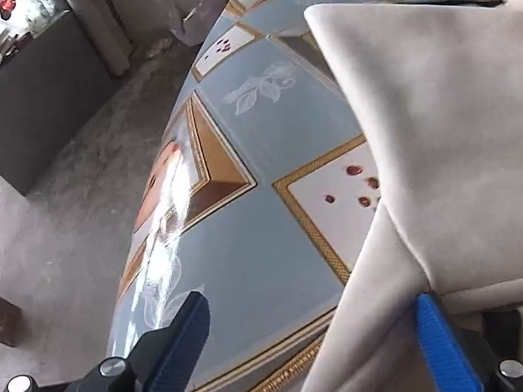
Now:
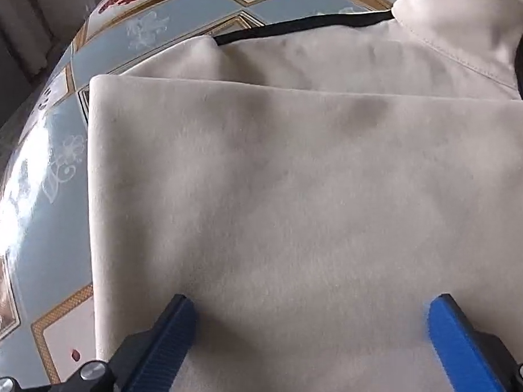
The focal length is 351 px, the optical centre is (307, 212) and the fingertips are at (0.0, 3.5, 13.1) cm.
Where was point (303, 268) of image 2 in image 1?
[511, 120]
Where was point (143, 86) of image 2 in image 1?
[359, 10]
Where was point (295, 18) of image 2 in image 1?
out of view
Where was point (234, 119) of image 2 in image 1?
[437, 27]
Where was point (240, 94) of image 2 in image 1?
[436, 12]
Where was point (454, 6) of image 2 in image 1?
out of view
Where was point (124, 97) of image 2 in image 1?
[346, 16]
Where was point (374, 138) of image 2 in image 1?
out of view
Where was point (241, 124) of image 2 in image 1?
[443, 30]
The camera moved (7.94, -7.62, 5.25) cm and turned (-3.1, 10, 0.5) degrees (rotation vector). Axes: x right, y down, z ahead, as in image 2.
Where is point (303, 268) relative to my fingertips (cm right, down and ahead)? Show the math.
Match in image 1: (511, 120)
Lens distortion: too large to triangulate
Depth: about 11.7 cm
Right of the camera = (x - centre x) * depth / focal length = (303 - 307) * 11.7 / 351 = -0.1 cm
Down from the camera = (y - centre y) * depth / focal length = (268 - 212) * 11.7 / 351 = 1.9 cm
From the fingertips = (right, down, depth) - fingertips = (-0.1, 1.9, 11.7) - (0.0, 3.5, 13.1) = (-0.1, -1.6, -1.4) cm
Between the fingers? no
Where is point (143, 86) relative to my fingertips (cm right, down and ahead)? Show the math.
Match in image 1: (359, 10)
Lens distortion: too large to triangulate
Depth: about 15.2 cm
Right of the camera: about -8.1 cm
Down from the camera: about -6.2 cm
From the fingertips = (right, down, depth) - fingertips = (-8.1, -6.2, 15.2) - (0.0, 3.5, 13.1) = (-8.1, -9.7, 2.1) cm
Between the fingers? no
